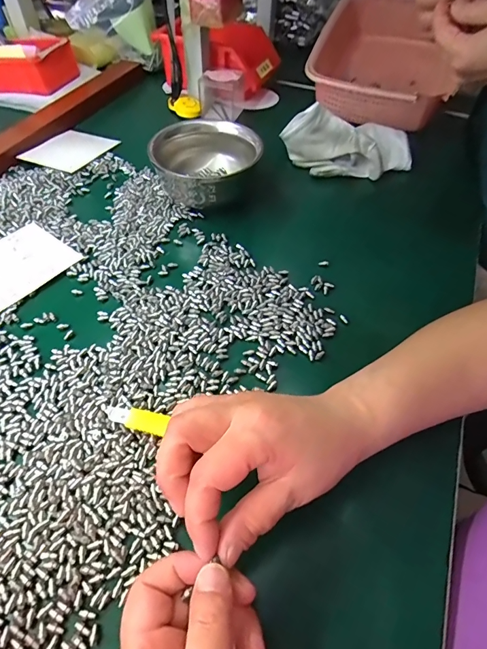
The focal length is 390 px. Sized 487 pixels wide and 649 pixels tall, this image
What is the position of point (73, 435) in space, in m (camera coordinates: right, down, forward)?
(-0.128, 0.083, 0.291)

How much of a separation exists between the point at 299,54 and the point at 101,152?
1.752 feet

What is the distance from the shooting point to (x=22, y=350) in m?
0.339

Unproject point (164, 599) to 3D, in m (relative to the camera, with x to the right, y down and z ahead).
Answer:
(-0.041, 0.143, 0.200)

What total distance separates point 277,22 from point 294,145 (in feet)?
1.492

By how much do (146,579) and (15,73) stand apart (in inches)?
27.98

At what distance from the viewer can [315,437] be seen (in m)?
0.217

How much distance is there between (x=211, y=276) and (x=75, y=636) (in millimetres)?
295

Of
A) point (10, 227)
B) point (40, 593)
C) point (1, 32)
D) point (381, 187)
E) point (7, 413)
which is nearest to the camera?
point (40, 593)

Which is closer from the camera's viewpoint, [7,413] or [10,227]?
[7,413]

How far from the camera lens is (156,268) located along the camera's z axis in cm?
40.6

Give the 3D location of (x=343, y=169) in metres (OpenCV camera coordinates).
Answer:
(0.134, -0.209, 0.521)

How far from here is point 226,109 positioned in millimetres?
619

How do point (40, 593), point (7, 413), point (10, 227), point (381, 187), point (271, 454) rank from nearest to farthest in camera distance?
point (271, 454), point (40, 593), point (7, 413), point (10, 227), point (381, 187)

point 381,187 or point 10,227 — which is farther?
point 381,187

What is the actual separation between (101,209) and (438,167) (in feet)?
1.475

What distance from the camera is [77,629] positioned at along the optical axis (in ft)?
0.725

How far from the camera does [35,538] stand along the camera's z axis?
0.249m

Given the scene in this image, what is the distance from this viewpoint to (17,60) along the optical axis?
0.574m

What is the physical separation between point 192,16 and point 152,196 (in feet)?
0.850

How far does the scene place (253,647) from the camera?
0.606 ft

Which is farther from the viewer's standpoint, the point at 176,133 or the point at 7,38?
the point at 7,38

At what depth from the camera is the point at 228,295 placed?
1.252 ft
